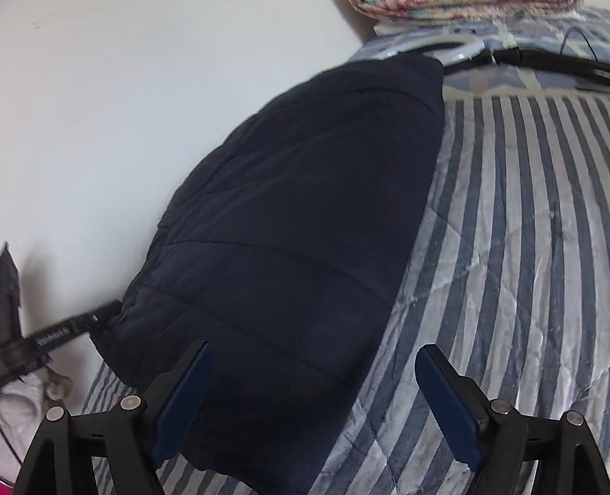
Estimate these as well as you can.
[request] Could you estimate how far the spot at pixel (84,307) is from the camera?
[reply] ~31.5 centimetres
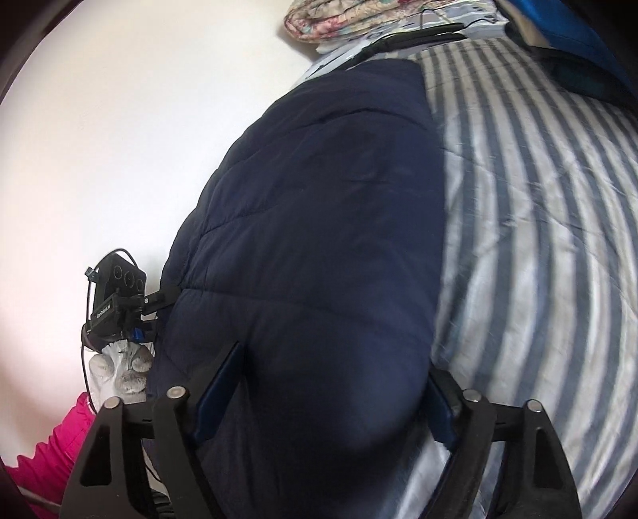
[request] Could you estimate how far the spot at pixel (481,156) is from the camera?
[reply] ~11.2 centimetres
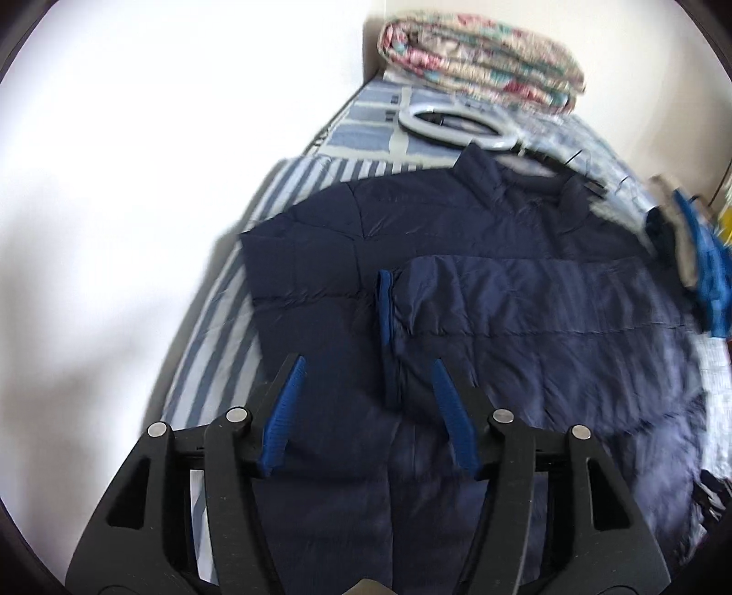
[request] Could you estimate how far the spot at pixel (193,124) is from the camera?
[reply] ~18.5 centimetres
